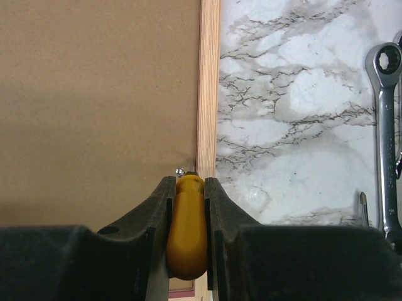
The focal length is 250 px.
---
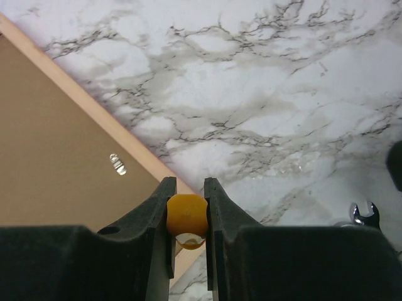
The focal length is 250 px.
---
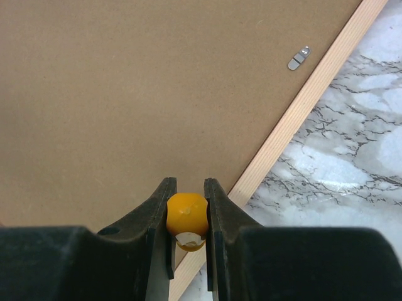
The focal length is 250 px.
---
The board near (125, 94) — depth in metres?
Roughly 0.221 metres.

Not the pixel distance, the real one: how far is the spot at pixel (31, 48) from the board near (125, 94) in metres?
Roughly 0.111 metres.

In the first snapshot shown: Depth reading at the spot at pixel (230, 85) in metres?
Roughly 0.219 metres.

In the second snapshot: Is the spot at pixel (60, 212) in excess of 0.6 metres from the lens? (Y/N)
N.

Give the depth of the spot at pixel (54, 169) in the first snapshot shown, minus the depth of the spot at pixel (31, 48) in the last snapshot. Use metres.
-0.040 metres.

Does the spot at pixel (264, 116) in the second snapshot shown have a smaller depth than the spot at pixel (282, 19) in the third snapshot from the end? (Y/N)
N.

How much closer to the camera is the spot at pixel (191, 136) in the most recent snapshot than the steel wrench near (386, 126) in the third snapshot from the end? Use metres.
0.032 metres.

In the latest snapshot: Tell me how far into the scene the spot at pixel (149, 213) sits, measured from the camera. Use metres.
Roughly 0.090 metres.

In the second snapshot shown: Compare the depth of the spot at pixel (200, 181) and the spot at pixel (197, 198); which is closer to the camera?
The spot at pixel (197, 198).

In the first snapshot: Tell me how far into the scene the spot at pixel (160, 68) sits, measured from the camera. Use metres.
Roughly 0.198 metres.

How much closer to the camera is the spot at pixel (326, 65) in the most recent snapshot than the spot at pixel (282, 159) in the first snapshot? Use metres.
0.047 metres.

